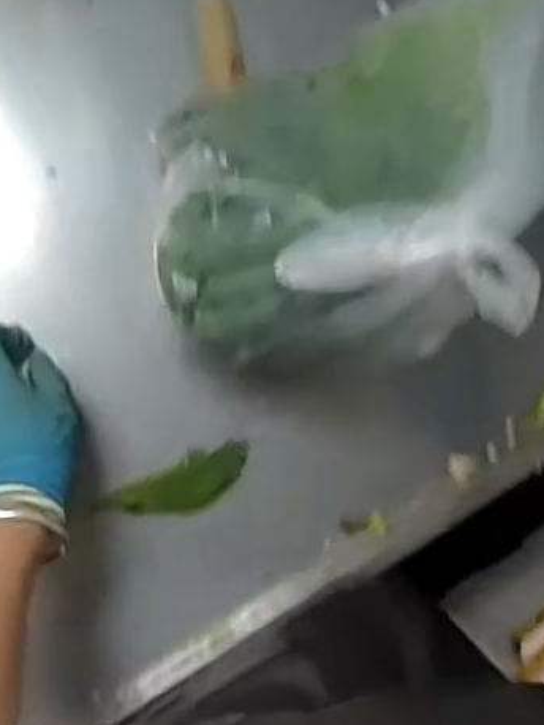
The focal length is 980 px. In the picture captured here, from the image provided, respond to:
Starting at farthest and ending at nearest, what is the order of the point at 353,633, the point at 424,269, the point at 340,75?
the point at 340,75 → the point at 353,633 → the point at 424,269

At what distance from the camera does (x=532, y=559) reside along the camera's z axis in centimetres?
109.2

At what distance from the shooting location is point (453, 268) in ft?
1.569

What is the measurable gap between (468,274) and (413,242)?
3.0 centimetres

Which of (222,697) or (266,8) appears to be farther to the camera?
(266,8)

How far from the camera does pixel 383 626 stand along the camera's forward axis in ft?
1.888

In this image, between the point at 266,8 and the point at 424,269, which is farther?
the point at 266,8

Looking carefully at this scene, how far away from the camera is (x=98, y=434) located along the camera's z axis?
2.195 ft

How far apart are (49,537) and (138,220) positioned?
24.1cm

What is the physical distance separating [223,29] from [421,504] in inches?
13.56

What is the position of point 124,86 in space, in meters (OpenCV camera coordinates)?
(-0.099, -0.181, 0.672)

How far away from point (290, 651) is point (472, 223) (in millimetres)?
243

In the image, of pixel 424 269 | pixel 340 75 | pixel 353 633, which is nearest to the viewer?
pixel 424 269

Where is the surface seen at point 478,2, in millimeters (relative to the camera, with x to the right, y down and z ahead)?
(118, -206, 617)

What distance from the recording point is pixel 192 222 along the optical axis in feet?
1.813

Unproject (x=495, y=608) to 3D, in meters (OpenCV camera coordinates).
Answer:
(0.228, 0.252, 1.006)

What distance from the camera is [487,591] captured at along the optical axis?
1.058 meters

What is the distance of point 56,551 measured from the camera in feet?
1.729

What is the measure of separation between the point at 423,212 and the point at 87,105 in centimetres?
27.5

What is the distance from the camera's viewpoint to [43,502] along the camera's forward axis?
52.7 centimetres

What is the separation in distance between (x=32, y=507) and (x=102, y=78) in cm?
30.3

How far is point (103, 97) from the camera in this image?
2.193 ft

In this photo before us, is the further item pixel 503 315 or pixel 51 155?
pixel 51 155
